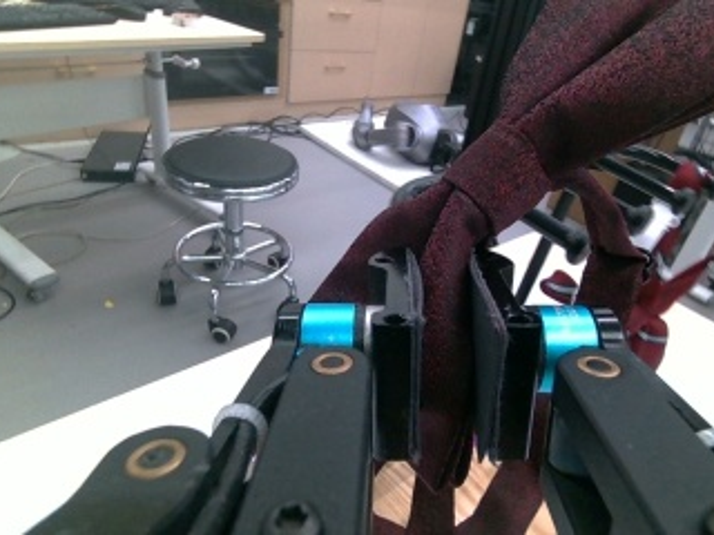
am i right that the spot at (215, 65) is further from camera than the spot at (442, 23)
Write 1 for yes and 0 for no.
0
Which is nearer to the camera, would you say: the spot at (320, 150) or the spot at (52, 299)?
The spot at (52, 299) is nearer the lens.
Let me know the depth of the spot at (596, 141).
The camera is 9 centimeters from the spot at (596, 141).
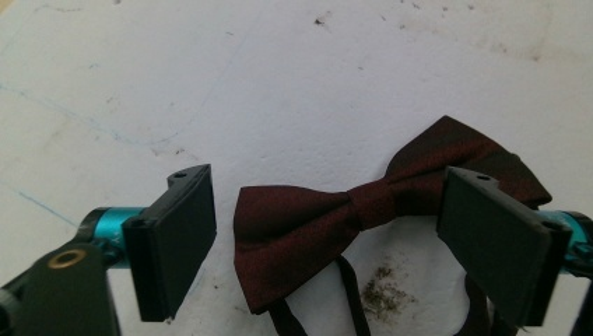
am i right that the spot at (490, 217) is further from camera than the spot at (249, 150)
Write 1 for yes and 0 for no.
0
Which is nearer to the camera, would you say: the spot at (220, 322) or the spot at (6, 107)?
The spot at (220, 322) is nearer the lens.
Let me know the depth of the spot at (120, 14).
The camera is 22 centimeters from the spot at (120, 14).
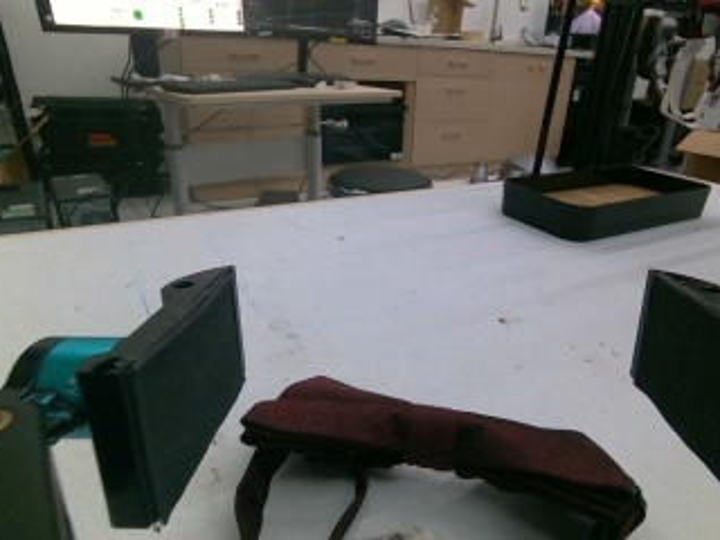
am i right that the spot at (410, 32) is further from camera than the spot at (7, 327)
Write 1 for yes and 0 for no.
1
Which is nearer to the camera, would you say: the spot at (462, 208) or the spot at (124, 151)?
The spot at (462, 208) is nearer the lens.
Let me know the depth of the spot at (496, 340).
The camera is 25 centimeters from the spot at (496, 340).
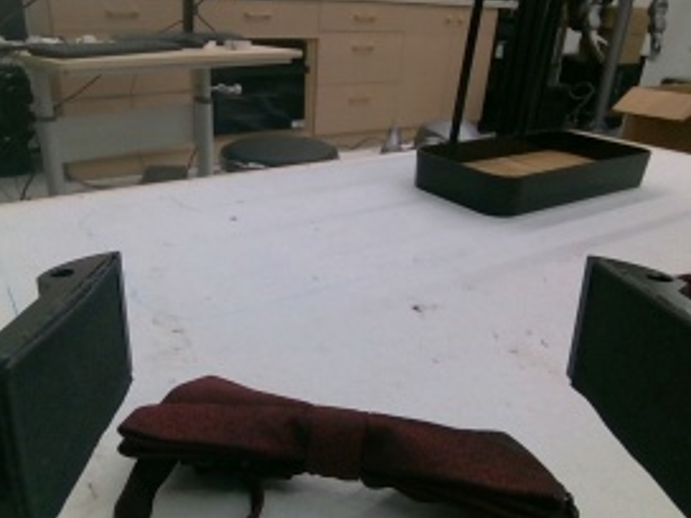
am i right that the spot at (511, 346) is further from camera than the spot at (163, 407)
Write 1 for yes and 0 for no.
1
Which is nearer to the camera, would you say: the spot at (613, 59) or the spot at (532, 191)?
The spot at (532, 191) is nearer the lens.
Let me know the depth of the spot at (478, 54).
The camera is 345 centimeters from the spot at (478, 54).
